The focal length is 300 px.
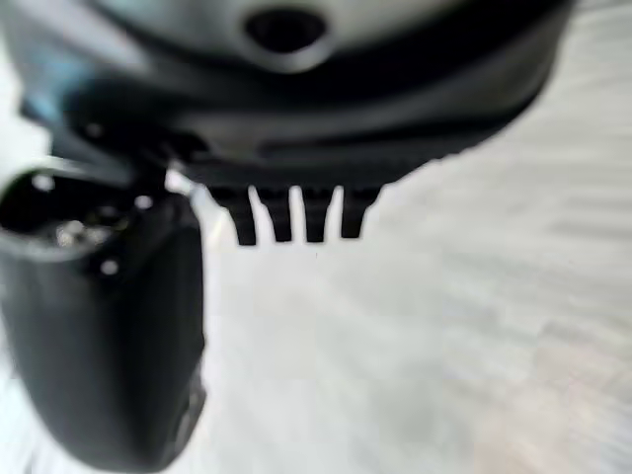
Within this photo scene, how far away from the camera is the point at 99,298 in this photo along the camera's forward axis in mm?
50

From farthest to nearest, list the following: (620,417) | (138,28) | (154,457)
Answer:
(620,417) > (154,457) > (138,28)

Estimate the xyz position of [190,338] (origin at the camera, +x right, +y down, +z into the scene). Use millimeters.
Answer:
(-29, 21, 70)

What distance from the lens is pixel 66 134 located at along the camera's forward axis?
5.2cm

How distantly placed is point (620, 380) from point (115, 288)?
1.323 feet

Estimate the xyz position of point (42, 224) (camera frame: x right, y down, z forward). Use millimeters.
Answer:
(-51, -4, 56)

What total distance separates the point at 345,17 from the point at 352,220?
11.2cm

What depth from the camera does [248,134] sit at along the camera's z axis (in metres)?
0.06

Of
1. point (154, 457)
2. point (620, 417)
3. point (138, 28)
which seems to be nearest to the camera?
point (138, 28)

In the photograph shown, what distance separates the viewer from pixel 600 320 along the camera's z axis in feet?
0.98

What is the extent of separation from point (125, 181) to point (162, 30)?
0.03 meters

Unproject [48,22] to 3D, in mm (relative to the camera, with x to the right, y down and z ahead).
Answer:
(-37, -32, 41)

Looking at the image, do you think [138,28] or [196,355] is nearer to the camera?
[138,28]

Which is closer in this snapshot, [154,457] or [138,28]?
[138,28]

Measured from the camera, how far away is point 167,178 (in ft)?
0.20

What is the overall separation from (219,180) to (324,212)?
0.263 ft

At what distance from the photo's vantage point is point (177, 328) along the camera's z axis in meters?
0.07

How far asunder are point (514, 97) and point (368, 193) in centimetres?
6.9

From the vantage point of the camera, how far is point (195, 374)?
7.7 cm

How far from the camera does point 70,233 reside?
5.4cm

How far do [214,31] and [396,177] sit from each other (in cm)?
5.8

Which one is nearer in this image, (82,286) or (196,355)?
(82,286)

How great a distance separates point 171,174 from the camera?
0.209ft
